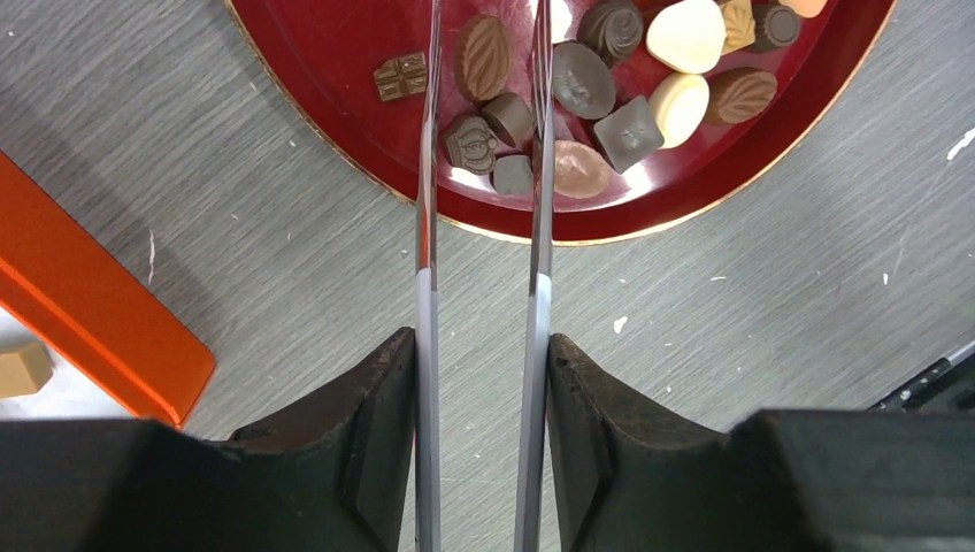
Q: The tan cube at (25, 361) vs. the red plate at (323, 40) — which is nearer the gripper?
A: The red plate.
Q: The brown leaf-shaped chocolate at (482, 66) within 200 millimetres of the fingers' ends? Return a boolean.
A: True
